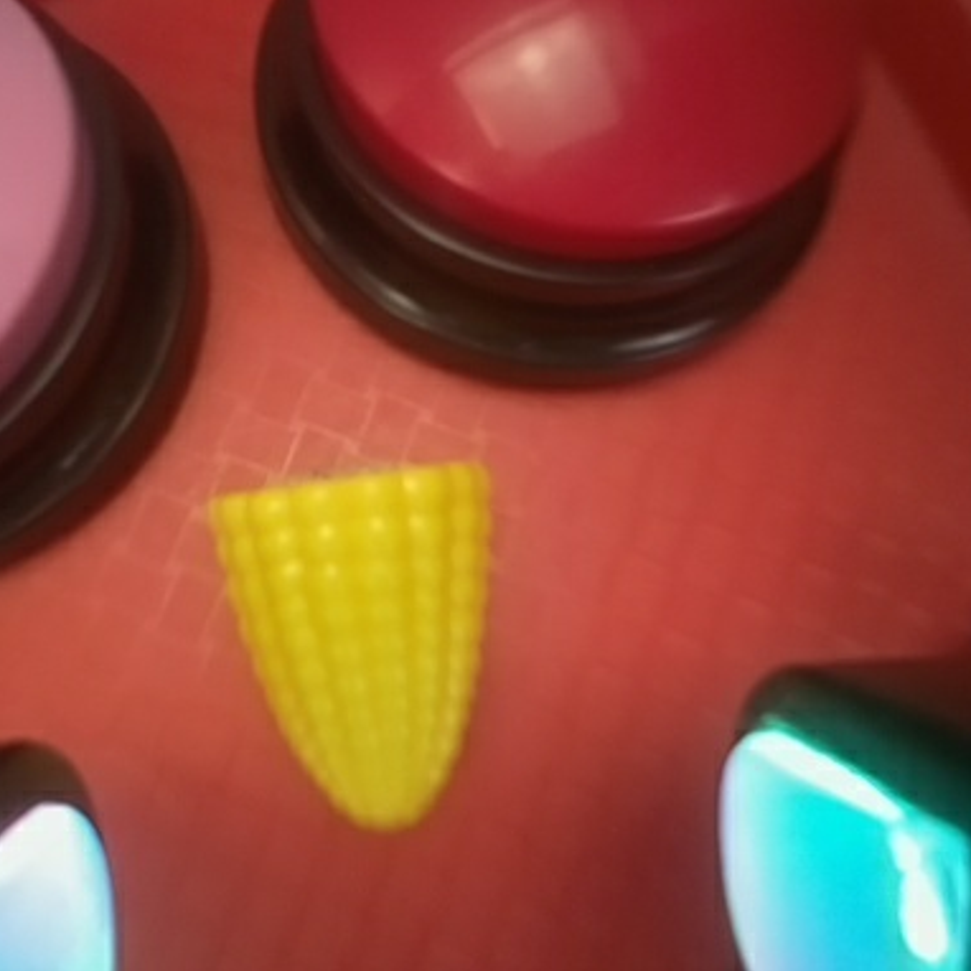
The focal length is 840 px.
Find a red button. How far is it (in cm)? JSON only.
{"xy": [590, 67], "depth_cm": 9.4}
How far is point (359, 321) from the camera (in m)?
0.122
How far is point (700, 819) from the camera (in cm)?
11.4
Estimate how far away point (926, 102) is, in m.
0.134
